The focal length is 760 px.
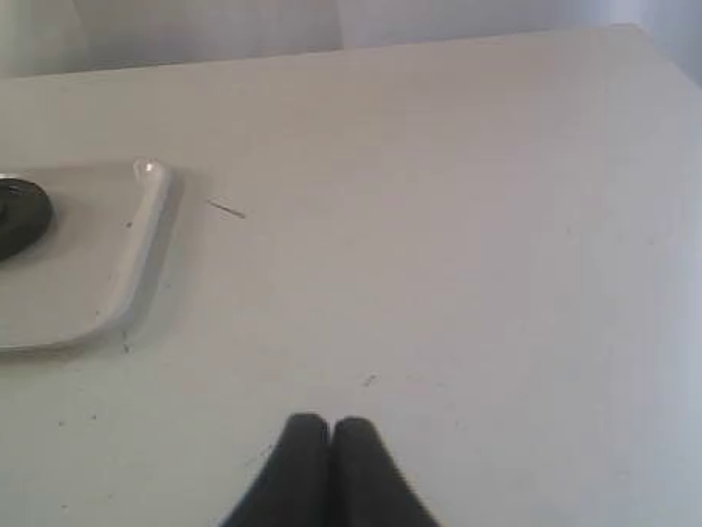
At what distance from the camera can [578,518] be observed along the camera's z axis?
276 mm

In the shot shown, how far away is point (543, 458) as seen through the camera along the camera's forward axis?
299 mm

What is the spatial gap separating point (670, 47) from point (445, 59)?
0.745ft

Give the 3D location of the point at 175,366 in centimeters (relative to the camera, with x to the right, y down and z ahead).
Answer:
(-8.4, 4.9, 36.4)

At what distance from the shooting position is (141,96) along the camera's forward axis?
0.653m

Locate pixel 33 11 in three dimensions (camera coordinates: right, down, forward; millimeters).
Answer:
(-289, -229, 690)

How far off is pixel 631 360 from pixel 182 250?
25.3cm

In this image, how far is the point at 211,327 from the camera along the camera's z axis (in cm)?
38.6

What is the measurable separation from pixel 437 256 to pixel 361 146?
0.146m

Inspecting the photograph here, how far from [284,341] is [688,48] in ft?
1.785

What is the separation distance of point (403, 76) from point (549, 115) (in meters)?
0.137

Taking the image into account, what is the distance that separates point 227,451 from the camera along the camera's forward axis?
1.041 feet

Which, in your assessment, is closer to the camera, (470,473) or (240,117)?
(470,473)

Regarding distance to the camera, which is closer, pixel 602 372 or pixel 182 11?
pixel 602 372

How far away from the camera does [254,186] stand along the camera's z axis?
50.1 cm

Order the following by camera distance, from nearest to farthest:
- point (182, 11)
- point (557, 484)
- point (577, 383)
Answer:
point (557, 484), point (577, 383), point (182, 11)

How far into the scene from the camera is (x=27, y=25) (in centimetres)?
69.7

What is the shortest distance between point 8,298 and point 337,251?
7.32 inches

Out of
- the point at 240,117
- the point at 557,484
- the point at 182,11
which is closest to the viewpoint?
the point at 557,484

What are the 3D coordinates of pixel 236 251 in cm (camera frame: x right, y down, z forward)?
(-6.6, -0.7, 44.0)

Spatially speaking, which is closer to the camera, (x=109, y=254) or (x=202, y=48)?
(x=109, y=254)

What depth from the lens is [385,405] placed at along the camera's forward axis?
0.330 meters

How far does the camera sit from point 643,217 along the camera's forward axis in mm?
425
